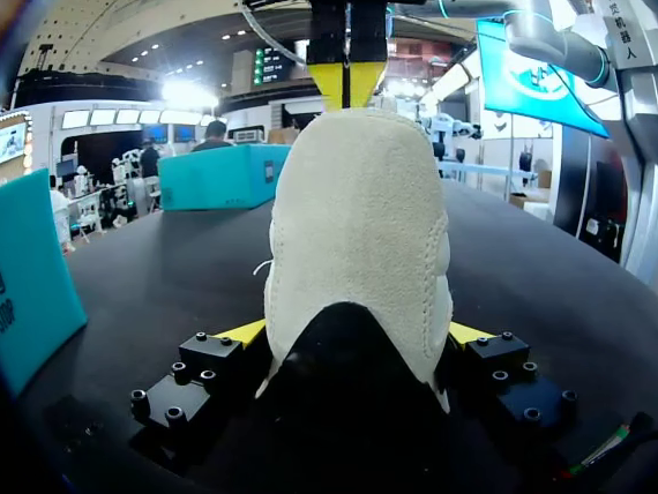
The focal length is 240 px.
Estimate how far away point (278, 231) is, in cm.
7.6
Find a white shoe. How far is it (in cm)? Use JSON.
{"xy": [359, 226], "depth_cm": 7.1}
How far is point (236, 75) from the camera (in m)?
4.891
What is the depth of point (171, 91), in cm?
391.8
